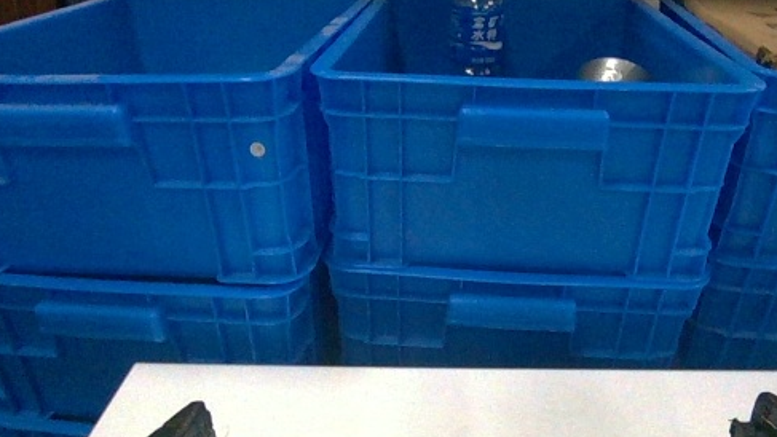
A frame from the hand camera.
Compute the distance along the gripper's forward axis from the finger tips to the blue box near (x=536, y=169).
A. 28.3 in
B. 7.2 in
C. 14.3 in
C. 14.3 in
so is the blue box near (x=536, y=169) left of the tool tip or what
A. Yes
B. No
B. No
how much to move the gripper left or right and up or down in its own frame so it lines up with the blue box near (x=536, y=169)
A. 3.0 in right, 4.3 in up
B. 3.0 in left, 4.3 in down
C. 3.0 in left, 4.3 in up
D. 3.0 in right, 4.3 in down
D. 3.0 in right, 4.3 in down
